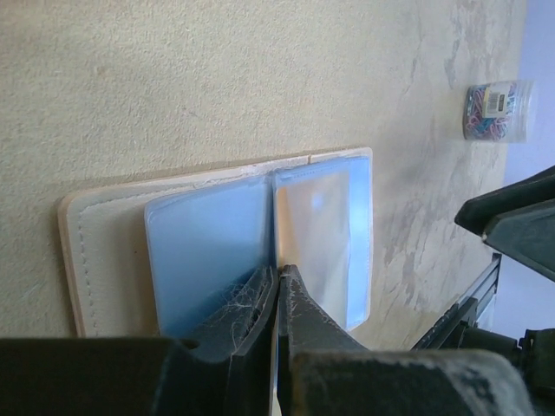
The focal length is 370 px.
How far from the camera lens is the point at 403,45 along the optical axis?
0.23m

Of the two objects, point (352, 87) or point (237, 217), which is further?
point (352, 87)

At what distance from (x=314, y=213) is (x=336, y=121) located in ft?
0.16

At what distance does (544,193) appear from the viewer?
17.5 centimetres

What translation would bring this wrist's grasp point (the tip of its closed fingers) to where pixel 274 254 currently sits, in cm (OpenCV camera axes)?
(-0.2, -0.8, 0.2)

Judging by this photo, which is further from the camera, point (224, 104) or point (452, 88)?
point (452, 88)

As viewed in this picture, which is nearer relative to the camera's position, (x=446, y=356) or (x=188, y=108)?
(x=446, y=356)

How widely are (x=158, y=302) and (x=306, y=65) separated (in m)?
0.11

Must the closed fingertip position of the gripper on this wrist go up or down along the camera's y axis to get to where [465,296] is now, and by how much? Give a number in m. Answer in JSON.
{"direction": "down", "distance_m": 0.089}

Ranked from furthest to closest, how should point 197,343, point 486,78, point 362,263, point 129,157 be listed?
point 486,78, point 362,263, point 129,157, point 197,343

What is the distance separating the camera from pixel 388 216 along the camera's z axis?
247 mm

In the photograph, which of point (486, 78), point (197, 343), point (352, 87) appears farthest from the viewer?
point (486, 78)

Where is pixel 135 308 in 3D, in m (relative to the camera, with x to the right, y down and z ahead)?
(-0.042, 0.030, 0.112)

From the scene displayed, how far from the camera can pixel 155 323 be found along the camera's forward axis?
0.12 meters

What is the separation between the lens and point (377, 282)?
0.817ft

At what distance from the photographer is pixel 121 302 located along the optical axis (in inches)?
4.28

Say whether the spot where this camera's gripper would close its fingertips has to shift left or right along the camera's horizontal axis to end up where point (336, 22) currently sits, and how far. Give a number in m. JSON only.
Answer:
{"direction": "right", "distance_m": 0.026}

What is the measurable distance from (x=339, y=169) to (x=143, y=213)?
10.2cm

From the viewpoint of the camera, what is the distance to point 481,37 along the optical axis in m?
0.37

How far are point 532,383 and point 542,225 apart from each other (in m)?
0.27

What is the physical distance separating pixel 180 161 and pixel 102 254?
3.5cm

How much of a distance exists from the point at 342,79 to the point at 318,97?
0.076 ft

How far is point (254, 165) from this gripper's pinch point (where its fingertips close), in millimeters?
44

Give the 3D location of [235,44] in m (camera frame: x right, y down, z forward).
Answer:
(-0.014, -0.056, 0.128)

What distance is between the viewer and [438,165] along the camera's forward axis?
316mm

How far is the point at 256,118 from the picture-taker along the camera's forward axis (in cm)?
14.0

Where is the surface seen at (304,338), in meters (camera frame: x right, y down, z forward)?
(0.006, 0.027, 0.077)
